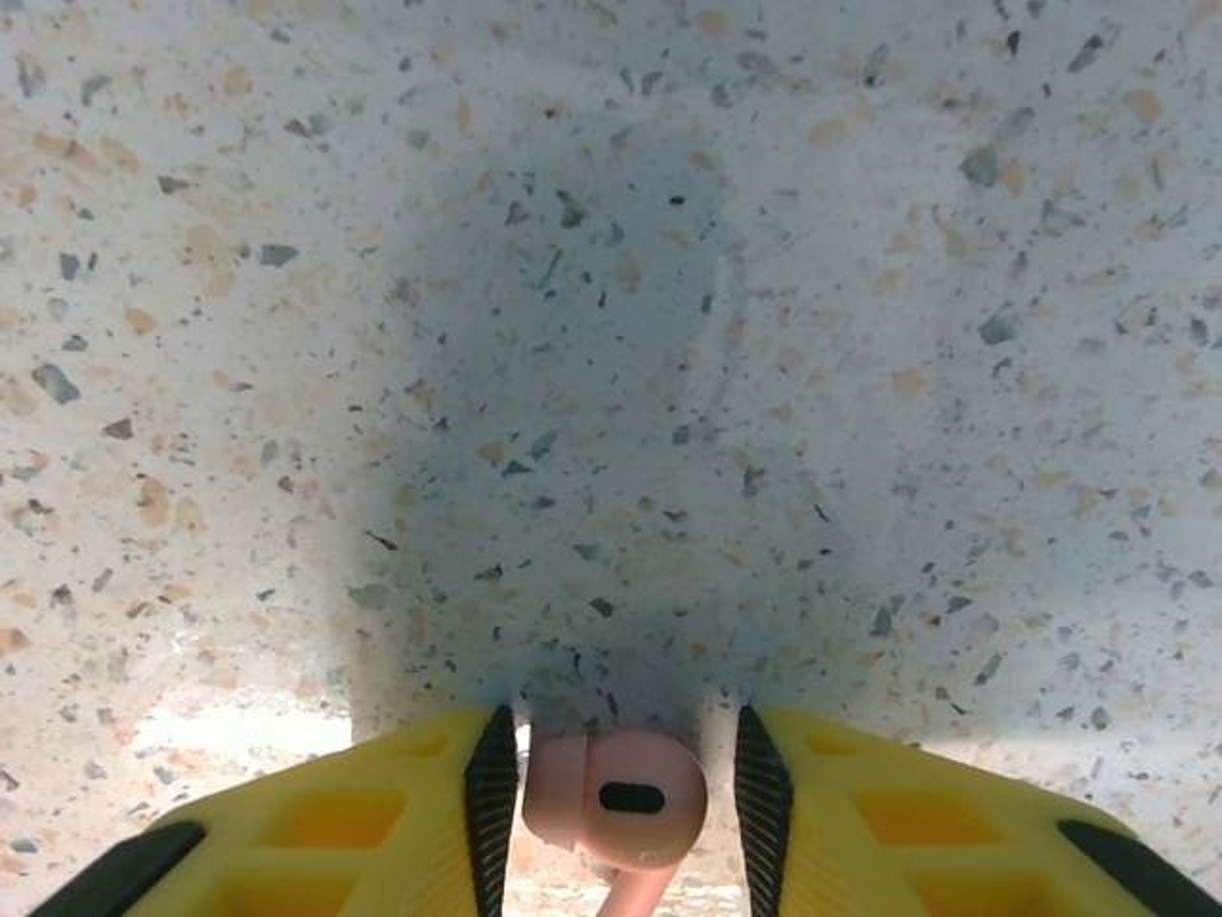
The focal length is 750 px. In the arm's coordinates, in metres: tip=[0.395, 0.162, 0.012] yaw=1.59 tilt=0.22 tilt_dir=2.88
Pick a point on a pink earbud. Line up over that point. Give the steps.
Pink earbud: at (625, 797)
Where the gripper would land: (624, 743)
Error right in the image ~ -0.001 m
Error up in the image ~ 0.000 m
Image right, in the arm's axes = (cos(yaw), sin(yaw)) = (cos(1.59), sin(1.59)) = (-0.019, 1.000)
Image up, in the arm's axes = (-sin(yaw), cos(yaw)) = (-1.000, -0.019)
Move = error right * image right + error up * image up = -0.001 * (-0.019, 1.000) + 0.000 * (-1.000, -0.019) = (0.000, -0.001) m
Goal = tip + move = (0.395, 0.162) + (0.000, -0.001) = (0.395, 0.161) m
Distance to move = sqrt(0.000**2 + (-0.001)**2) = 0.001 m
Lined up before moving (within 0.02 m)? 0.001 < 0.02, so yes
